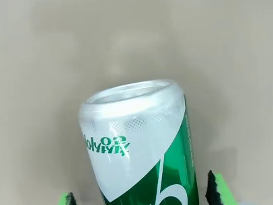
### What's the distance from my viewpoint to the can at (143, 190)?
about 9.8 cm

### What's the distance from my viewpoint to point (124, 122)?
about 9.4 cm

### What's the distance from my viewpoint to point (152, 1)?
about 13.6 cm

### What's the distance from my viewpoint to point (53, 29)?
about 13.2 cm

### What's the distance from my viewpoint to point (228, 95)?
about 15.2 cm

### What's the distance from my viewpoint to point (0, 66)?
about 13.1 cm

